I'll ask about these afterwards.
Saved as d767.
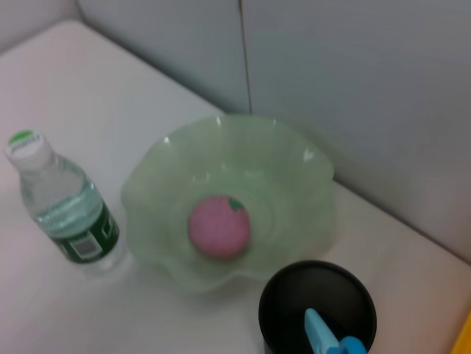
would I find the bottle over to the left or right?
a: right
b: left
b
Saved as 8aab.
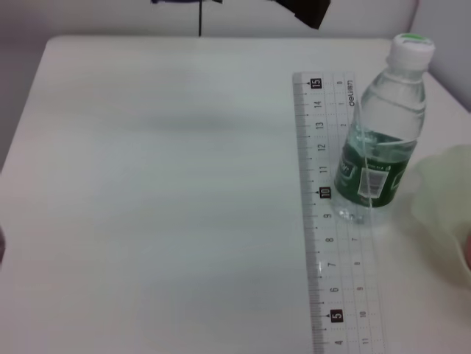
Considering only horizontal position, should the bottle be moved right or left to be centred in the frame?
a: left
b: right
a
